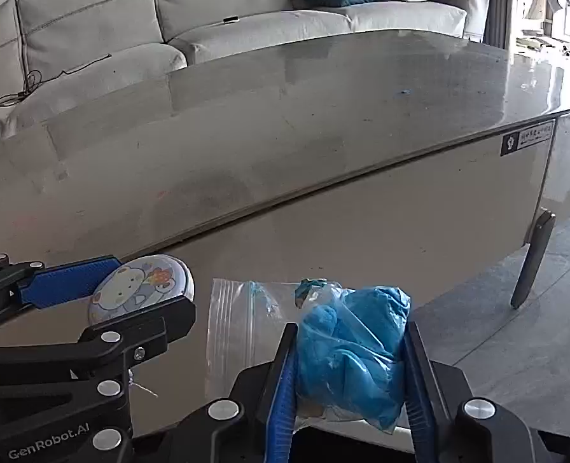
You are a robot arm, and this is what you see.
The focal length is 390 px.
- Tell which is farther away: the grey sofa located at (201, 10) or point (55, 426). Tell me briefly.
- Probably the grey sofa located at (201, 10).
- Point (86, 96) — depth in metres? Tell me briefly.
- Somewhere near 1.24 metres.
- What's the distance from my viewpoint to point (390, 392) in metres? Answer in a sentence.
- It's roughly 0.10 metres from the lens.
